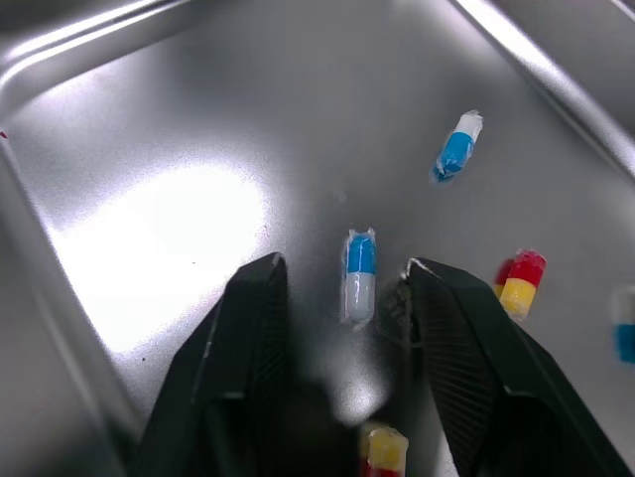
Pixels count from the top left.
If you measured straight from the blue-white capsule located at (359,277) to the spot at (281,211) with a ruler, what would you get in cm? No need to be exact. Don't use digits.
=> three centimetres
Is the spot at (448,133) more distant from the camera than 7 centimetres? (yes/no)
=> yes
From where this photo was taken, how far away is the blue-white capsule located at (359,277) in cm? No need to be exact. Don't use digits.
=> eleven centimetres
